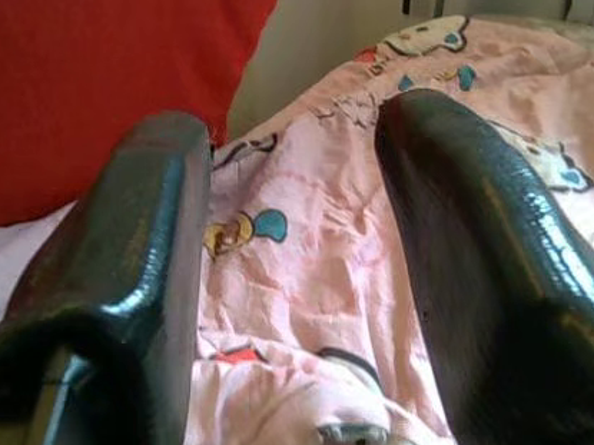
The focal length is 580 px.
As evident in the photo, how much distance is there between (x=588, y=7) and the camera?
119.7cm

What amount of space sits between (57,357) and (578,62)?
1.096 m

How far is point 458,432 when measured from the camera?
8.6 cm

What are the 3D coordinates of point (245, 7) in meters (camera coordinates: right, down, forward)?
(-0.060, -0.244, 0.639)

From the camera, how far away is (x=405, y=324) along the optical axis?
21.92 inches

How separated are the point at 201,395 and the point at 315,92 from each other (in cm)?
69.5

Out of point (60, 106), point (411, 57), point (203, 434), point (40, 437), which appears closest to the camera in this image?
point (40, 437)

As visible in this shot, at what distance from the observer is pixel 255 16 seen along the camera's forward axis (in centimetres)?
66.1

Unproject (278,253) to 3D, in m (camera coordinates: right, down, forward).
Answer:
(-0.022, 0.034, 0.628)

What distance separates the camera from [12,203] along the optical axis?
24.10 inches

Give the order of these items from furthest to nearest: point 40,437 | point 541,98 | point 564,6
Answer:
point 564,6
point 541,98
point 40,437

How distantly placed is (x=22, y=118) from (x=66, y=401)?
54.2 centimetres

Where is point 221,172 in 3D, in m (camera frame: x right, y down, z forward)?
(-0.100, -0.065, 0.743)

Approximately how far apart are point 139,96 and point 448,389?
0.597 m

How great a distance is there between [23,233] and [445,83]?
0.684 meters

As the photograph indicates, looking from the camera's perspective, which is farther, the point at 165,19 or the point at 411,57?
the point at 411,57

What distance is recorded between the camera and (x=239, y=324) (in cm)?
55.4

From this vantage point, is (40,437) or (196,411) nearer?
(40,437)

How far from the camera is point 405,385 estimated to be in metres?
0.504

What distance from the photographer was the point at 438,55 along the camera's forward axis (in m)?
1.038

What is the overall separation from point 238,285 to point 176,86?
0.244 metres

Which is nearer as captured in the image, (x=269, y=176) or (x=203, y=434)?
(x=203, y=434)

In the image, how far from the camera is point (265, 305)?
576 mm
